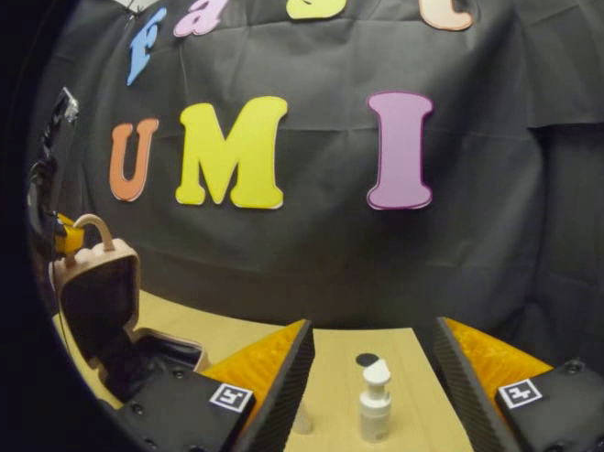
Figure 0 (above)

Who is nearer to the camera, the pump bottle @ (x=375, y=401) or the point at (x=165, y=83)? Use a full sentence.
Of the pump bottle @ (x=375, y=401) and the point at (x=165, y=83), the lower depth value goes to the pump bottle @ (x=375, y=401).

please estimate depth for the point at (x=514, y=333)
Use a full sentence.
The camera sees the point at (x=514, y=333) at a depth of 77.0 centimeters.

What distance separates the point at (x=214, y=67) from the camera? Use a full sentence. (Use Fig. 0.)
In camera coordinates, the point at (x=214, y=67) has a depth of 76.6 centimeters.

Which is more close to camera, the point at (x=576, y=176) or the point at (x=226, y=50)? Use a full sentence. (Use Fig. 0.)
In the depth comparison of the point at (x=576, y=176) and the point at (x=226, y=50), the closer one is the point at (x=576, y=176).

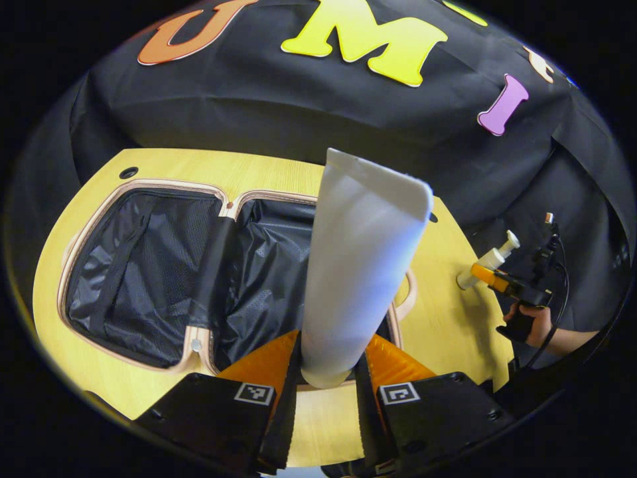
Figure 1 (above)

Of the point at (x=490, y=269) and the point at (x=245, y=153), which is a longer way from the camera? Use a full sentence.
Of the point at (x=490, y=269) and the point at (x=245, y=153), the more remote from the camera is the point at (x=245, y=153).

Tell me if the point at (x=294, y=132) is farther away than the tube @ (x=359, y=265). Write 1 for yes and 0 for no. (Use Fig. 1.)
1

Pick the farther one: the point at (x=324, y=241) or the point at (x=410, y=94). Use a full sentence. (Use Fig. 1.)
When the point at (x=324, y=241) and the point at (x=410, y=94) are compared by camera distance, the farther is the point at (x=410, y=94).

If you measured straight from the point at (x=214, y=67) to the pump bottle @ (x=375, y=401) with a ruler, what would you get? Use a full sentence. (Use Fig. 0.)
The direct distance between the point at (x=214, y=67) and the pump bottle @ (x=375, y=401) works out to 98.6 centimeters.

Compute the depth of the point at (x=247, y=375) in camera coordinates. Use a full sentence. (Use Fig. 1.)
Looking through the camera, the point at (x=247, y=375) is about 7.7 centimeters away.

